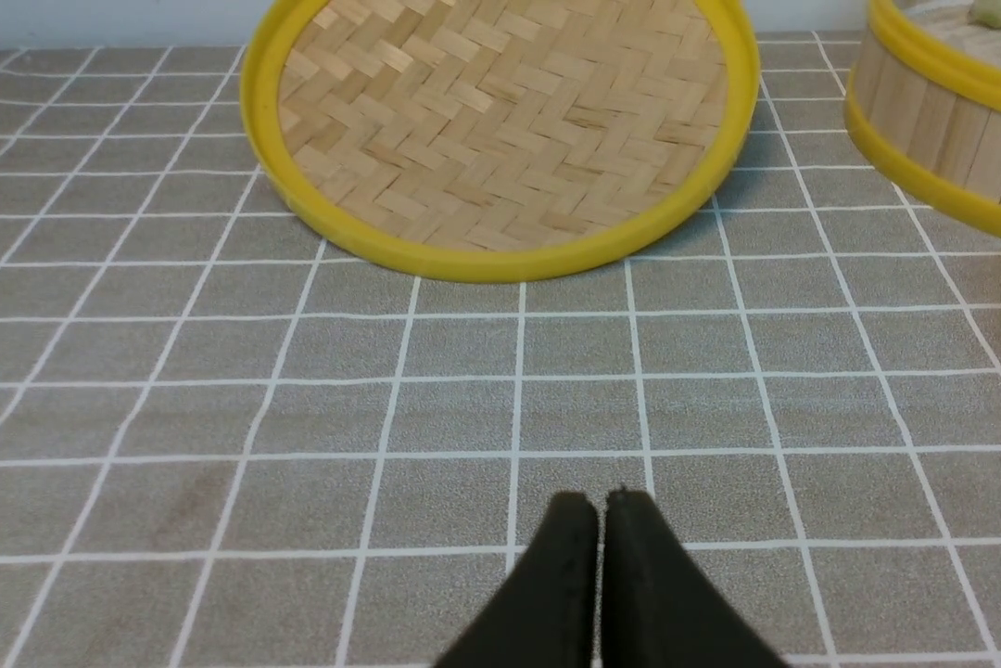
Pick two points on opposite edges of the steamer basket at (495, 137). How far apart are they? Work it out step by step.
Actual size ~ 23.0 cm
Edge pixels: (250, 141), (742, 141)
Apparent size = 742 - 250 = 492 px
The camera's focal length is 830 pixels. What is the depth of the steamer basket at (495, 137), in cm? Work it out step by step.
Distance from the camera = focal length * actual size / apparent size = 830 * 23.0 / 492 = 38.8 cm
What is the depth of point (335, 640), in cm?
24.3
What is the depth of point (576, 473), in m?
0.29
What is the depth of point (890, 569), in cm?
26.2
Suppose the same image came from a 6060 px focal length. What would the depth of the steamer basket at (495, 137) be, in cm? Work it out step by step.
Distance from the camera = focal length * actual size / apparent size = 6060 * 23.0 / 492 = 283.3 cm
